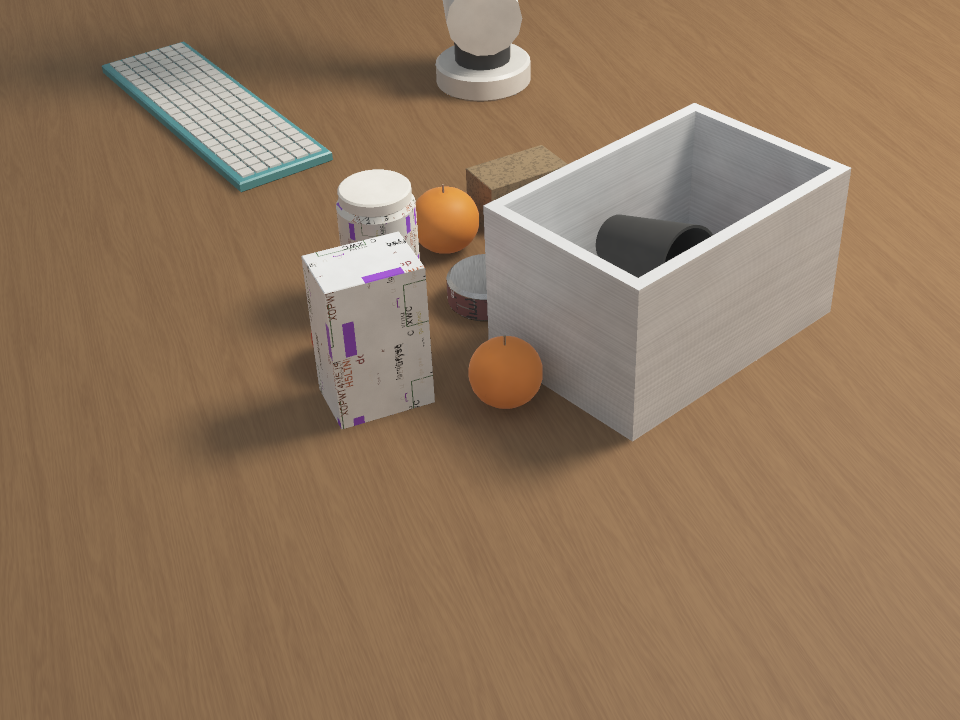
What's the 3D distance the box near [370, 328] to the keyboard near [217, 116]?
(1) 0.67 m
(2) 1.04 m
(1)
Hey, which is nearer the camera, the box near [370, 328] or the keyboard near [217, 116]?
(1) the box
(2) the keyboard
(1)
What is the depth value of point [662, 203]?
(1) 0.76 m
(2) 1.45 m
(2)
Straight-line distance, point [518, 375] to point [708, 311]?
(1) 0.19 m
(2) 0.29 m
(1)
